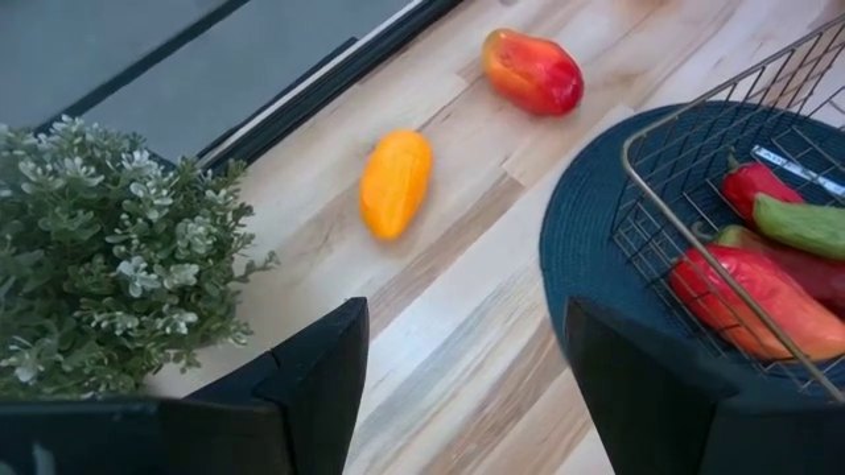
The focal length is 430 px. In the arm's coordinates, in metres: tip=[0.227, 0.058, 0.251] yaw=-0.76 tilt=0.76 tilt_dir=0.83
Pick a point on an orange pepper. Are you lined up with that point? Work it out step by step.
Orange pepper: pixel (398, 172)
Spot straight below the gripper: (445, 393)
Offset right in the picture: about -0.040 m
Offset up in the picture: about 0.181 m
Picture right, in the arm's axes = (cos(yaw), sin(yaw)) = (cos(-0.76), sin(-0.76)) = (0.725, -0.689)
Picture up, in the arm's axes = (-sin(yaw), cos(yaw)) = (0.689, 0.725)
Move = offset right * picture right + offset up * picture up = -0.040 * (0.725, -0.689) + 0.181 * (0.689, 0.725) = (0.096, 0.159) m
Goal = tip + move = (0.227, 0.058) + (0.096, 0.159) = (0.323, 0.217) m
Length of the move = sqrt(0.096^2 + 0.159^2) = 0.186 m
Lined up (within 0.02 m)? 0.186 >= 0.02, so no
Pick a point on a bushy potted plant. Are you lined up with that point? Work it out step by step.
Bushy potted plant: pixel (124, 238)
Spot straight below the gripper: (445, 393)
Offset right in the picture: about -0.173 m
Offset up in the picture: about 0.065 m
Picture right, in the arm's axes = (cos(yaw), sin(yaw)) = (cos(-0.76), sin(-0.76)) = (0.725, -0.689)
Picture up, in the arm's axes = (-sin(yaw), cos(yaw)) = (0.689, 0.725)
Move = offset right * picture right + offset up * picture up = -0.173 * (0.725, -0.689) + 0.065 * (0.689, 0.725) = (-0.081, 0.166) m
Goal = tip + move = (0.227, 0.058) + (-0.081, 0.166) = (0.146, 0.224) m
Length of the move = sqrt((-0.081)^2 + 0.166^2) = 0.185 m
Lined up (within 0.02 m)? 0.185 >= 0.02, so no
